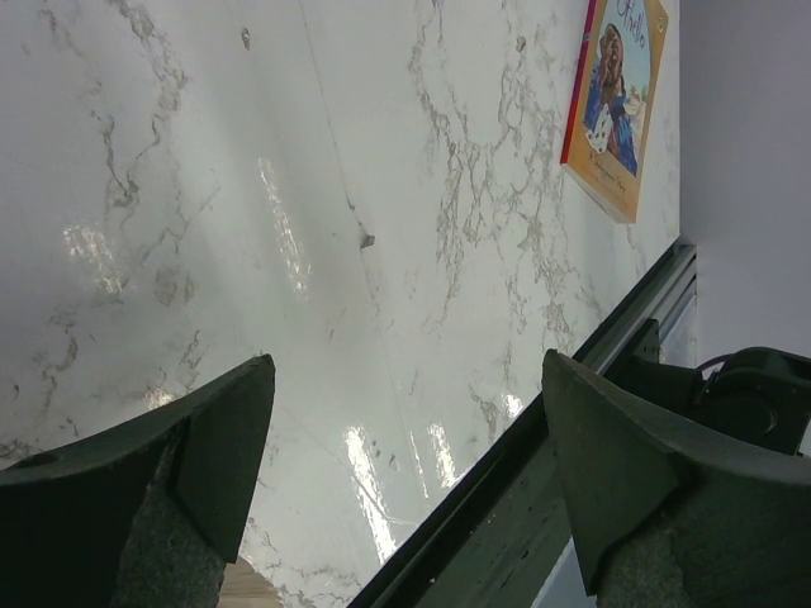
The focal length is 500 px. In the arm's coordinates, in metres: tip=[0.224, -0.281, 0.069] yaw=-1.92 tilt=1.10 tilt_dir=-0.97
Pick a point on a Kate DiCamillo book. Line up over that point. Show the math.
Kate DiCamillo book: pixel (624, 38)
Spot straight below the gripper: (288, 347)
Gap right in the picture ≈ 0.309 m
Gap up in the picture ≈ 0.215 m
Picture right, in the arm's axes = (cos(yaw), sin(yaw)) = (cos(-1.92), sin(-1.92)) = (-0.342, -0.940)
Picture up, in the arm's axes = (-sin(yaw), cos(yaw)) = (0.940, -0.342)
Move = gap right × picture right + gap up × picture up = 0.309 × (-0.342, -0.940) + 0.215 × (0.940, -0.342) = (0.096, -0.364) m
New position = tip + move = (0.224, -0.281) + (0.096, -0.364) = (0.320, -0.645) m
Length of the move = √(0.096² + (-0.364)²) = 0.376 m
Lined up already (within 0.02 m)? 0.376 ≥ 0.02, so no
